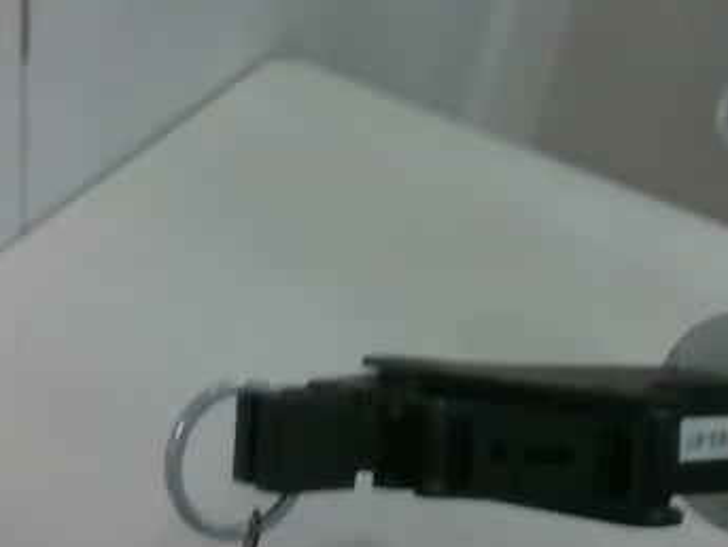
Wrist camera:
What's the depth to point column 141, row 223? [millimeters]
about 672 mm
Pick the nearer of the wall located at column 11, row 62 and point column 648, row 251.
the wall located at column 11, row 62
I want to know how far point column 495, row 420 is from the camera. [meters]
about 0.318 m
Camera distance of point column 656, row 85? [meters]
about 1.492 m
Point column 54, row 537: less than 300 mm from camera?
no
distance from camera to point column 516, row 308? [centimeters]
about 68.7 cm
